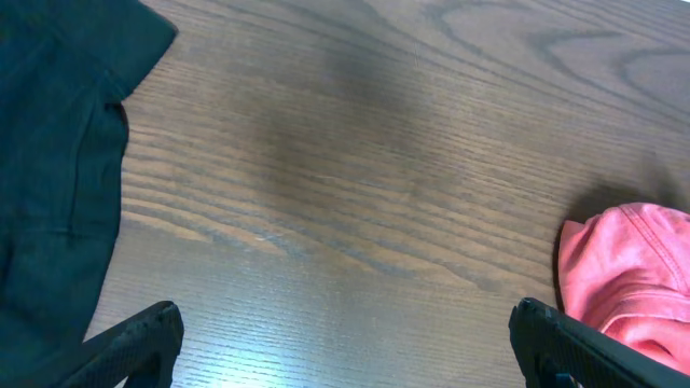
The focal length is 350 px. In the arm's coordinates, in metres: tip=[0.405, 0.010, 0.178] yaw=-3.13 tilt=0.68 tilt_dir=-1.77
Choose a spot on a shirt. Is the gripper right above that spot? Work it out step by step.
Shirt: at (637, 274)
Spot straight below the gripper: (306, 286)
Gap right in the picture: about 0.252 m
Gap up in the picture: about 0.010 m
Picture right, in the arm's axes = (cos(yaw), sin(yaw)) = (cos(-3.13), sin(-3.13)) = (-1.000, -0.012)
Picture up, in the arm's axes = (-sin(yaw), cos(yaw)) = (0.012, -1.000)
Move = gap right * picture right + gap up * picture up = 0.252 * (-1.000, -0.012) + 0.010 * (0.012, -1.000) = (-0.252, -0.013) m
Goal = tip + move = (0.405, 0.010) + (-0.252, -0.013) = (0.153, -0.003) m
Length of the move = sqrt((-0.252)^2 + (-0.013)^2) = 0.252 m
Lined up (within 0.02 m)? 0.252 >= 0.02, so no
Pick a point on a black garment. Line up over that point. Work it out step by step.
Black garment: at (54, 162)
Spot straight below the gripper: (306, 286)
Gap right in the picture: about -0.192 m
Gap up in the picture: about 0.090 m
Picture right, in the arm's axes = (cos(yaw), sin(yaw)) = (cos(-3.13), sin(-3.13)) = (-1.000, -0.012)
Picture up, in the arm's axes = (-sin(yaw), cos(yaw)) = (0.012, -1.000)
Move = gap right * picture right + gap up * picture up = -0.192 * (-1.000, -0.012) + 0.090 * (0.012, -1.000) = (0.193, -0.088) m
Goal = tip + move = (0.405, 0.010) + (0.193, -0.088) = (0.598, -0.078) m
Length of the move = sqrt(0.193^2 + (-0.088)^2) = 0.212 m
Lined up before the move (within 0.02 m)? 0.212 >= 0.02, so no
